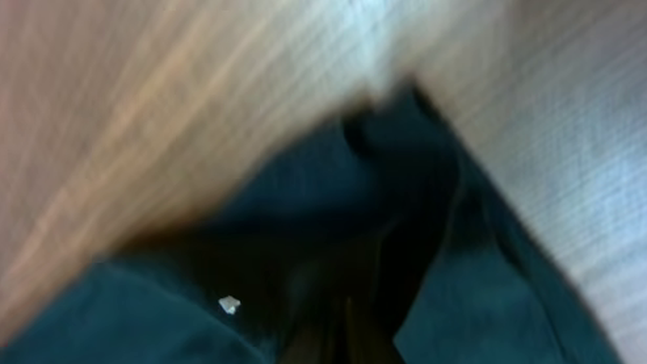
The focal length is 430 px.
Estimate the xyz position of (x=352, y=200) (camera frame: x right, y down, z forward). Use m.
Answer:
(0.011, 0.007, 0.159)

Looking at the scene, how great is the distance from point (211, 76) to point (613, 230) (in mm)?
151

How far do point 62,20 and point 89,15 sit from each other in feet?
0.044

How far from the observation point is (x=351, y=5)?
0.129m

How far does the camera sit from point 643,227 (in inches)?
5.42

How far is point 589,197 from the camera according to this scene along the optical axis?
138mm

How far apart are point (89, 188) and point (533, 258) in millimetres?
194

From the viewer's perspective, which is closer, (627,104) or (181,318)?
(627,104)

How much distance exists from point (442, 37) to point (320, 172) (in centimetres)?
6.3

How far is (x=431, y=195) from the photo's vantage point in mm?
149

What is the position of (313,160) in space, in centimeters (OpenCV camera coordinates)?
(-0.4, -0.8, 15.6)

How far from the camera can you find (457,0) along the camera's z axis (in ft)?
0.395

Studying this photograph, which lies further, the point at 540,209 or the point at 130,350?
the point at 130,350

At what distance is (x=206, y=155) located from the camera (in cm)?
17.4

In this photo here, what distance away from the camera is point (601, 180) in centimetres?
13.4

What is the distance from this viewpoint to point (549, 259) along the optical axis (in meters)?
0.152

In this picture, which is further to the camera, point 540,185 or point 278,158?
point 278,158

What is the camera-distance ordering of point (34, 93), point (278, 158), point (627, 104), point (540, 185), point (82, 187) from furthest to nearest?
point (82, 187), point (34, 93), point (278, 158), point (540, 185), point (627, 104)

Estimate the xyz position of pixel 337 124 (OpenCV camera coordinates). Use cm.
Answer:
(0.5, -2.0, 14.9)

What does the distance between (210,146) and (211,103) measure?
0.74 inches

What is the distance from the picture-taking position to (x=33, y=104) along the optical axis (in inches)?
7.39

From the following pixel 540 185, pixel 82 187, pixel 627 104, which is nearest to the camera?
pixel 627 104

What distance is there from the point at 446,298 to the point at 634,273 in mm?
66
